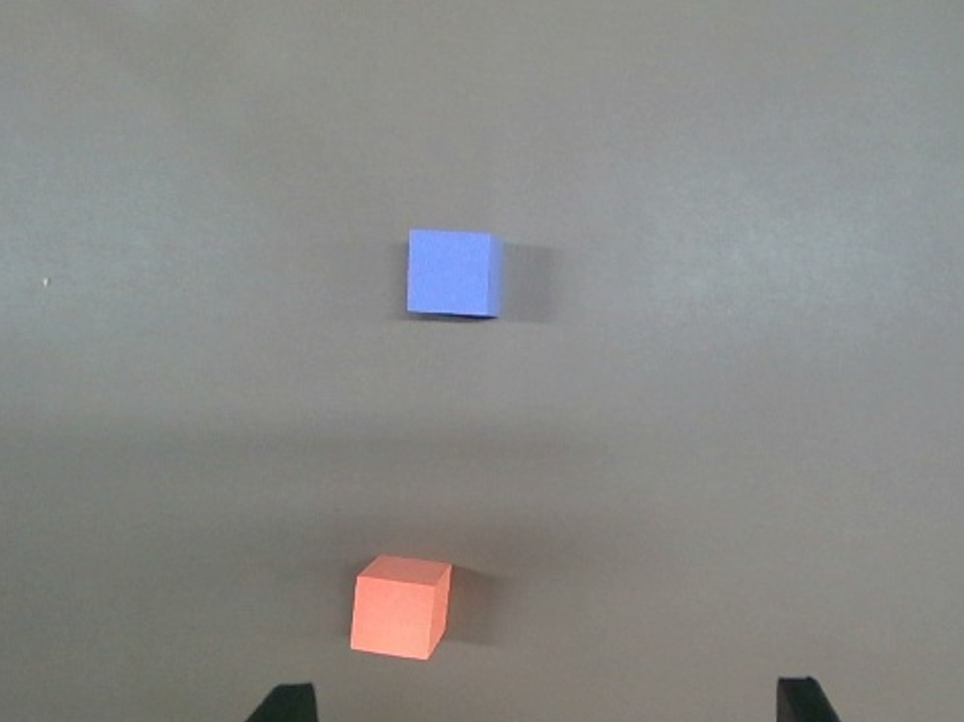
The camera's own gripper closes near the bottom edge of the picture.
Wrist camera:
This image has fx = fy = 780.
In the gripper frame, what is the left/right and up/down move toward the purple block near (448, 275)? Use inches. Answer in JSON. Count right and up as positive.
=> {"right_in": -3.8, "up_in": 4.4}
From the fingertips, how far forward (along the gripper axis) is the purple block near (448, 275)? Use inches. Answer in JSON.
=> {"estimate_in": 16.7}
